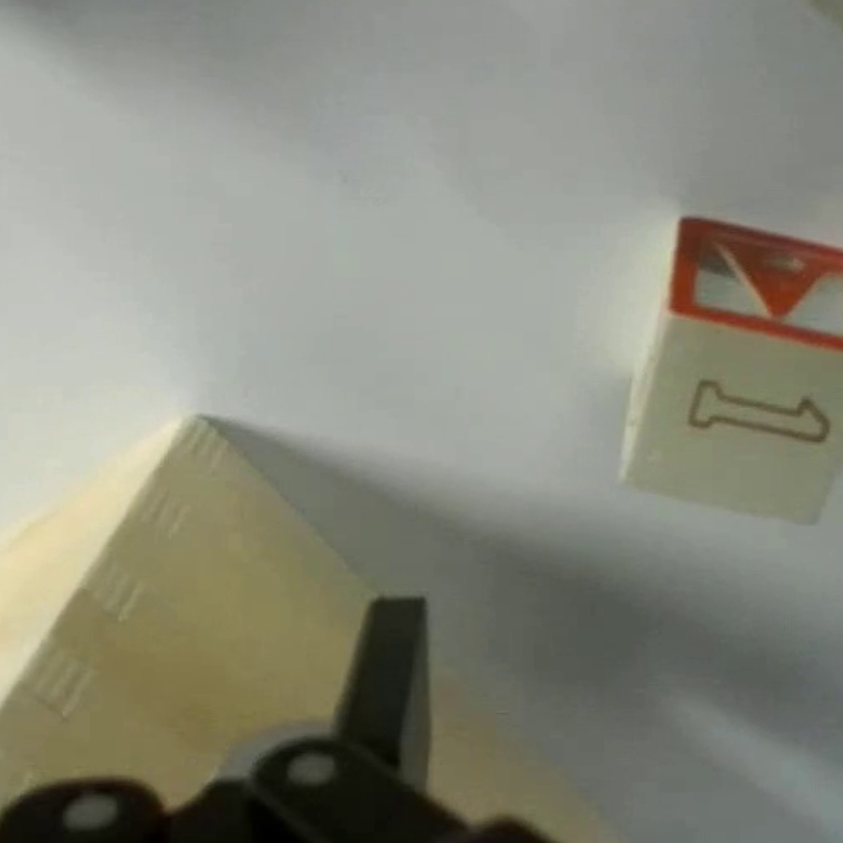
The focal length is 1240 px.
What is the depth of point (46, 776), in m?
0.17
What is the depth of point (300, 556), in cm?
22.9
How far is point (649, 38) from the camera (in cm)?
17.1
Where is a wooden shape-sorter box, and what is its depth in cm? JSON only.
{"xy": [136, 639], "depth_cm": 18.9}
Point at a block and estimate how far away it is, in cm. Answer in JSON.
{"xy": [767, 342], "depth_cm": 16.3}
